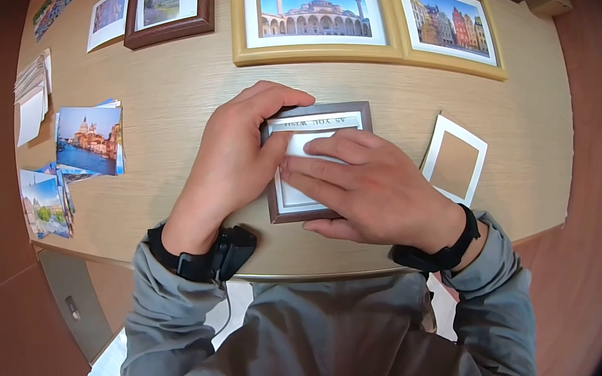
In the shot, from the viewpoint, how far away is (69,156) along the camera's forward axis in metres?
0.262

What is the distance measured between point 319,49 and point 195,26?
14.4 cm

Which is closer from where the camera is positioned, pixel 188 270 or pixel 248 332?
pixel 188 270

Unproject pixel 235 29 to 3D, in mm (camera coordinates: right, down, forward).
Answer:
(-67, -179, 237)

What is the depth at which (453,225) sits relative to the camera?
0.738ft

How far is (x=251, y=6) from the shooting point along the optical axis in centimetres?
23.9

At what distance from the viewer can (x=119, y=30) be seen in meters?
0.218

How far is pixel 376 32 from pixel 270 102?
0.172m

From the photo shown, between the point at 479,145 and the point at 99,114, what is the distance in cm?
52.7

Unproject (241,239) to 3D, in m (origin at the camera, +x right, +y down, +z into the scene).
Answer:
(-0.060, 0.054, 0.252)

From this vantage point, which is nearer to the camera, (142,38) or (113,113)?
(142,38)

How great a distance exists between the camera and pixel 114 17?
0.712 feet

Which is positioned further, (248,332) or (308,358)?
(248,332)

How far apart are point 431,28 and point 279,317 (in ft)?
1.381

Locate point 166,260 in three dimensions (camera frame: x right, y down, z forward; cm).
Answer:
(-13.1, 7.5, 22.0)

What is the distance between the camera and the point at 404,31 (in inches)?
9.57

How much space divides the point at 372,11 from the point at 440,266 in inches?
12.15

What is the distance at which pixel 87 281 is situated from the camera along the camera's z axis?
0.488 meters

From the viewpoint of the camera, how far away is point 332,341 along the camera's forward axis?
24.4 centimetres

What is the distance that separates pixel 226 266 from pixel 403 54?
0.313 m

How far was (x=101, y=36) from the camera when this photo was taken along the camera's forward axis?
0.224 metres
